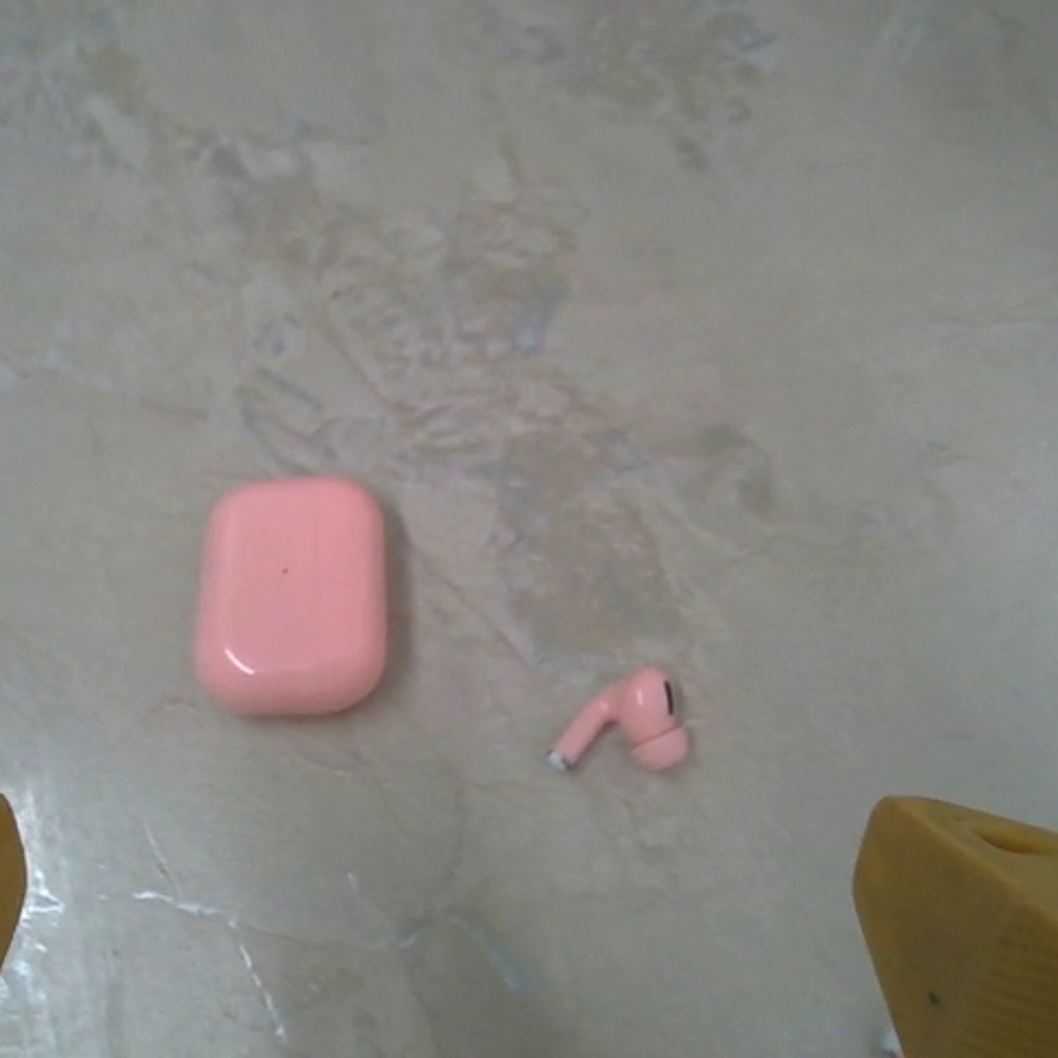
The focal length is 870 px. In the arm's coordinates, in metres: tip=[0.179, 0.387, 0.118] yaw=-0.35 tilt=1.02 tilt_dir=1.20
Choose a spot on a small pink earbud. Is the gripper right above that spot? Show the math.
Small pink earbud: at (640, 704)
Spot straight below the gripper: (424, 941)
Gap right in the image ≈ 0.048 m
Gap up in the image ≈ 0.047 m
Image right, in the arm's axes = (cos(yaw), sin(yaw)) = (cos(-0.35), sin(-0.35)) = (0.939, -0.343)
Image up, in the arm's axes = (-sin(yaw), cos(yaw)) = (0.343, 0.939)
Move = gap right × image right + gap up × image up = 0.048 × (0.939, -0.343) + 0.047 × (0.343, 0.939) = (0.061, 0.028) m
Goal = tip + move = (0.179, 0.387) + (0.061, 0.028) = (0.240, 0.415) m
Length of the move = √(0.061² + 0.028²) = 0.067 m
Lined up (within 0.02 m)? 0.067 ≥ 0.02, so no
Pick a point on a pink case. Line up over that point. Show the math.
Pink case: at (292, 616)
Spot straight below the gripper: (424, 941)
Gap right in the image ≈ -0.032 m
Gap up in the image ≈ 0.067 m
Image right, in the arm's axes = (cos(yaw), sin(yaw)) = (cos(-0.35), sin(-0.35)) = (0.939, -0.343)
Image up, in the arm's axes = (-sin(yaw), cos(yaw)) = (0.343, 0.939)
Move = gap right × image right + gap up × image up = -0.032 × (0.939, -0.343) + 0.067 × (0.343, 0.939) = (-0.007, 0.074) m
Goal = tip + move = (0.179, 0.387) + (-0.007, 0.074) = (0.172, 0.461) m
Length of the move = √((-0.007)² + 0.074²) = 0.074 m
Lined up before moving (within 0.02 m)? 0.074 ≥ 0.02, so no
